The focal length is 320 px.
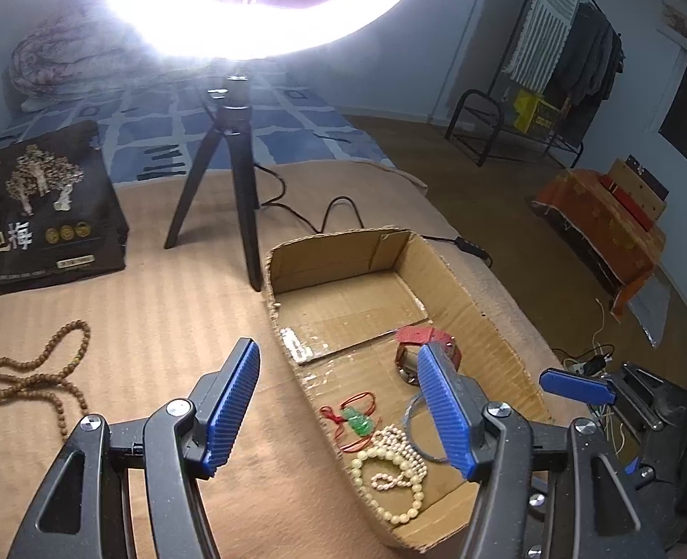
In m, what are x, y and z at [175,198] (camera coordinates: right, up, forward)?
(-0.222, 0.105, 0.366)

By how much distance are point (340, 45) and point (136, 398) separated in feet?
5.565

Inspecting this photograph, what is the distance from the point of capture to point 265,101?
710mm

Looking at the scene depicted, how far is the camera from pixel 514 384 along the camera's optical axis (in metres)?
0.249

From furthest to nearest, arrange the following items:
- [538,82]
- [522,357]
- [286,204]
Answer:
[538,82]
[286,204]
[522,357]

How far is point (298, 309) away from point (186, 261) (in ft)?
0.444

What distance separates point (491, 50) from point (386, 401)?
229.4 centimetres

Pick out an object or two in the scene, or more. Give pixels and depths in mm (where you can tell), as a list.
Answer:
- glaring ring light [263, 2]
- cardboard box [465, 324]: 293 mm
- tan blanket [155, 311]: 263 mm

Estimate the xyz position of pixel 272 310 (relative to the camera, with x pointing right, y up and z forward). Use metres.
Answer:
(-0.051, -0.022, 0.225)

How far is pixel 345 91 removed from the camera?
1.537 metres

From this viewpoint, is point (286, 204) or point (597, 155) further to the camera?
point (597, 155)

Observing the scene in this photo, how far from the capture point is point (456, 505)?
184 mm

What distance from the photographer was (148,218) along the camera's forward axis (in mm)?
334

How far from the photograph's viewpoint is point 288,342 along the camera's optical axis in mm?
270

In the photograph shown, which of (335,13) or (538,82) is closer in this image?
(335,13)

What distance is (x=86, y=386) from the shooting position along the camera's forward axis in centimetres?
19.3

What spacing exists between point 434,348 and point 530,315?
969 millimetres

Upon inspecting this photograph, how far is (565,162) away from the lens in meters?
2.337
